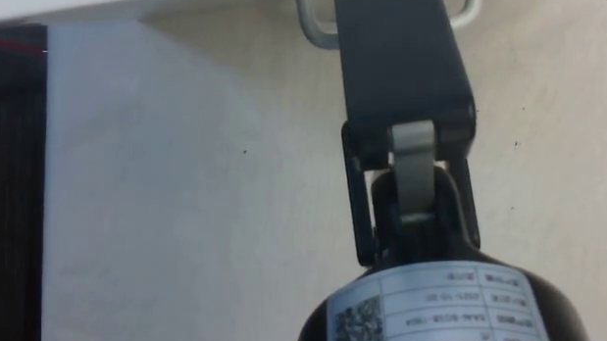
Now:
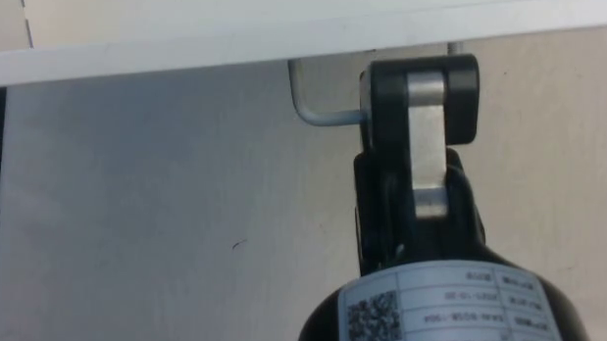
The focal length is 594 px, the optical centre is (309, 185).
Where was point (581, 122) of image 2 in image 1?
[583, 248]
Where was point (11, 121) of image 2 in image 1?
[49, 268]
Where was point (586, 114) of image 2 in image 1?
[588, 240]
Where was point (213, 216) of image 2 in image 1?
out of view
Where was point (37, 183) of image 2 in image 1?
[77, 322]
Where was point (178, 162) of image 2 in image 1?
[209, 297]
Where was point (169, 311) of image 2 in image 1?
out of view
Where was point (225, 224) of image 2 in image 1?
out of view
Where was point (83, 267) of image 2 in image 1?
out of view
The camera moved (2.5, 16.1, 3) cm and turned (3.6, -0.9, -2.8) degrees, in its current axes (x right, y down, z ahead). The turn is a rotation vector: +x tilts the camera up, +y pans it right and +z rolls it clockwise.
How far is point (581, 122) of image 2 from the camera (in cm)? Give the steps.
Same point in image 1: (583, 248)
Lens distortion: small
Without the rotation = (583, 248) rotated by (-3.6, 0.9, 2.8) degrees = (593, 300)
Parallax in y = 300 - 122 = 178 px
Pixels from centre = 300 - 185 = 115 px
Depth = (focal length * move down - pixels from centre * move ahead) / parallax = (594 * 16.1 - 115 * 3) / 178 = (9563.4 - 345) / 178 = 9218.4 / 178 = 51.8 cm
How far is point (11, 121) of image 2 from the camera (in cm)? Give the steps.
Same point in image 1: (49, 268)
Lens distortion: small
Without the rotation = (49, 268) rotated by (-3.6, 0.9, 2.8) degrees = (53, 293)
Parallax in y = 293 - 121 = 172 px
Pixels from centre = 293 - 185 = 108 px
Depth = (focal length * move down - pixels from centre * move ahead) / parallax = (594 * 16.1 - 108 * 3) / 172 = (9563.4 - 324) / 172 = 9239.4 / 172 = 53.7 cm
